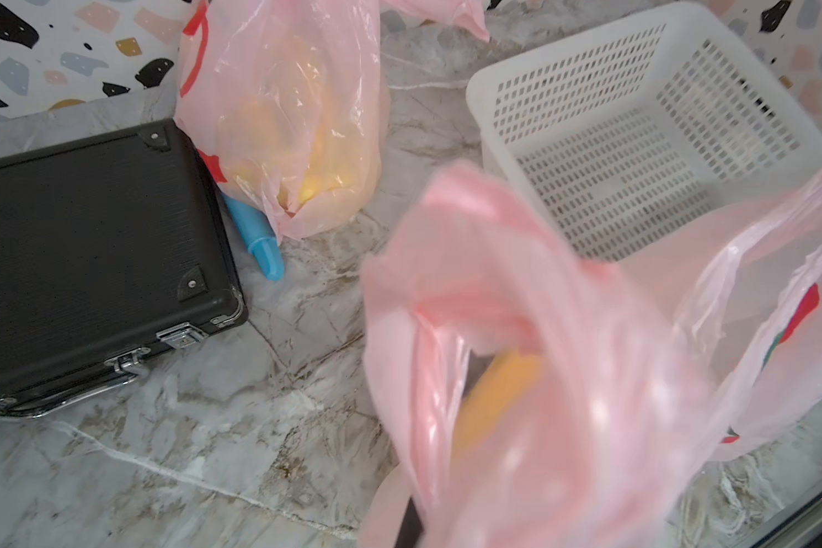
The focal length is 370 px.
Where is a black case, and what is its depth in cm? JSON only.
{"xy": [76, 271], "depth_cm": 31.4}
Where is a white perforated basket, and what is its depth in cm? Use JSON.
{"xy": [639, 122], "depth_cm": 51.4}
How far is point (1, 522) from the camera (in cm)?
30.6
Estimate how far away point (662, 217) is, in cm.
47.1
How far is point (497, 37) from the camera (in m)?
0.543
